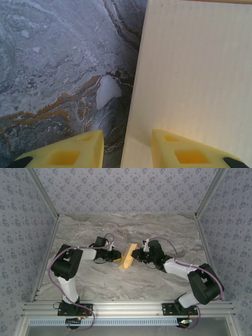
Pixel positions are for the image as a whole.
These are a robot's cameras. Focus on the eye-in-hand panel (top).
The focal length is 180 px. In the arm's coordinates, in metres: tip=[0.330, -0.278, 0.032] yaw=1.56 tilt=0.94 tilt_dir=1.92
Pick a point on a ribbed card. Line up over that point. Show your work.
Ribbed card: pixel (205, 62)
Where the gripper would land: (127, 139)
Error right in the image: about 0.023 m
Error up in the image: about 0.039 m
Image right, in the arm's axes = (cos(yaw), sin(yaw)) = (cos(1.56), sin(1.56)) = (0.011, 1.000)
Image up, in the arm's axes = (-sin(yaw), cos(yaw)) = (-1.000, 0.011)
Move = error right * image right + error up * image up = 0.023 * (0.011, 1.000) + 0.039 * (-1.000, 0.011) = (-0.039, 0.023) m
New position = tip + move = (0.330, -0.278) + (-0.039, 0.023) = (0.291, -0.255) m
Length of the move = sqrt((-0.039)^2 + 0.023^2) = 0.045 m
Already lined up (within 0.02 m)? 0.045 >= 0.02, so no
